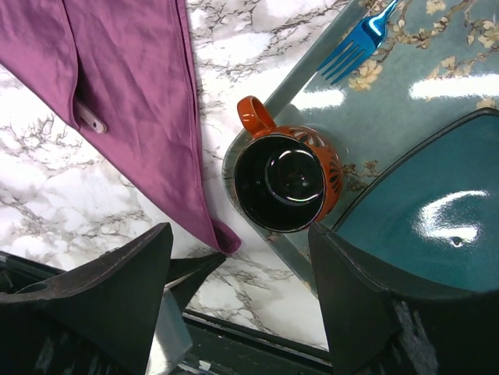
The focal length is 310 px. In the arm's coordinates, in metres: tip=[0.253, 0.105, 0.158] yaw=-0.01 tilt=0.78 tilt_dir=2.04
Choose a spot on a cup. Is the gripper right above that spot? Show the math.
Cup: at (288, 175)
Spot straight below the gripper: (304, 186)
Offset right in the image ≈ -0.013 m
Offset up in the image ≈ 0.008 m
Image right, in the arm's axes = (cos(yaw), sin(yaw)) = (cos(-0.01), sin(-0.01)) = (1.000, -0.010)
Image up, in the arm's axes = (-sin(yaw), cos(yaw)) = (0.010, 1.000)
Move = offset right × image right + offset up × image up = -0.013 × (1.000, -0.010) + 0.008 × (0.010, 1.000) = (-0.013, 0.008) m
Goal = tip + move = (0.253, 0.105) + (-0.013, 0.008) = (0.240, 0.113) m
Length of the move = √((-0.013)² + 0.008²) = 0.015 m
Lined up (within 0.02 m)? 0.015 < 0.02, so yes
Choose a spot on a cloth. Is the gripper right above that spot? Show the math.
Cloth: at (117, 55)
Spot straight below the gripper: (304, 186)
Offset right in the image ≈ -0.213 m
Offset up in the image ≈ 0.128 m
Image right, in the arm's axes = (cos(yaw), sin(yaw)) = (cos(-0.01), sin(-0.01)) = (1.000, -0.010)
Image up, in the arm's axes = (-sin(yaw), cos(yaw)) = (0.010, 1.000)
Move = offset right × image right + offset up × image up = -0.213 × (1.000, -0.010) + 0.128 × (0.010, 1.000) = (-0.212, 0.130) m
Goal = tip + move = (0.253, 0.105) + (-0.212, 0.130) = (0.041, 0.235) m
Length of the move = √((-0.212)² + 0.130²) = 0.249 m
Lined up (within 0.02 m)? 0.249 ≥ 0.02, so no
